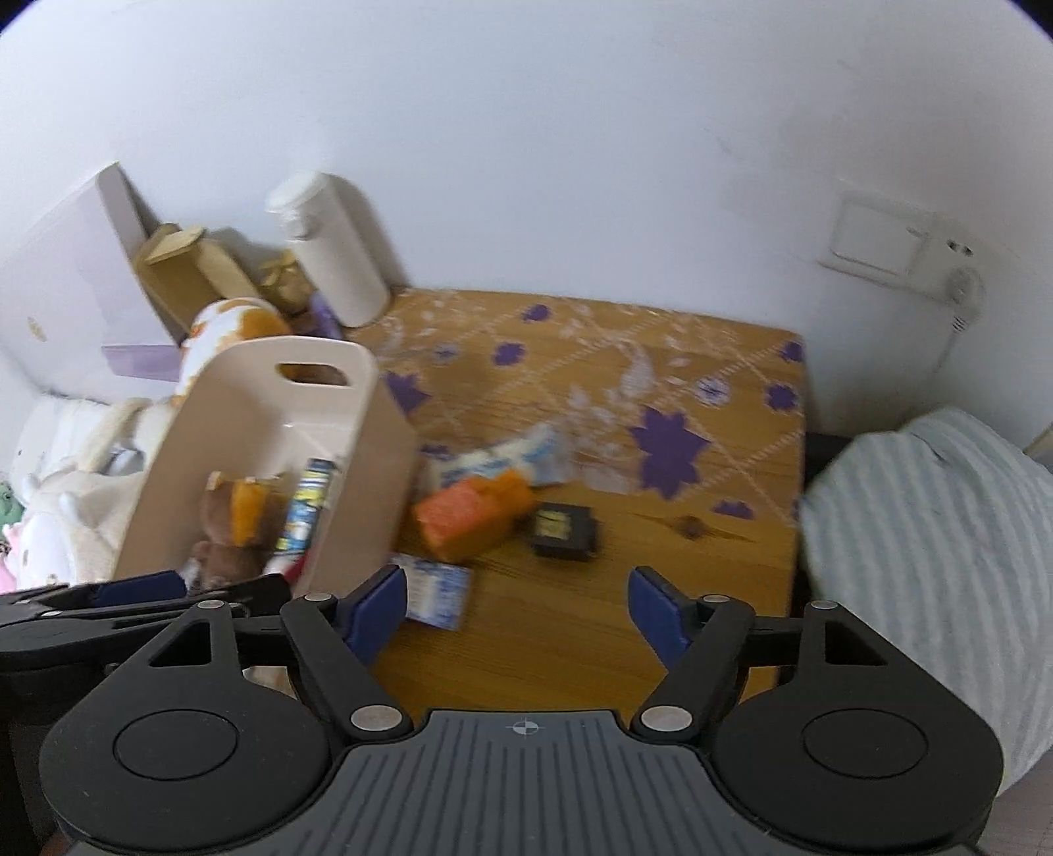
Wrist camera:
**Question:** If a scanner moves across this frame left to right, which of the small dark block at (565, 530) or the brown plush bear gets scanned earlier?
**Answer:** the brown plush bear

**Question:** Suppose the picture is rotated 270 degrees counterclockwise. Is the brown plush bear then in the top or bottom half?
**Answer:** top

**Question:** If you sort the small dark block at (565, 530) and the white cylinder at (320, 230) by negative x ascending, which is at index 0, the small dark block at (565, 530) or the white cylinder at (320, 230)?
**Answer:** the small dark block

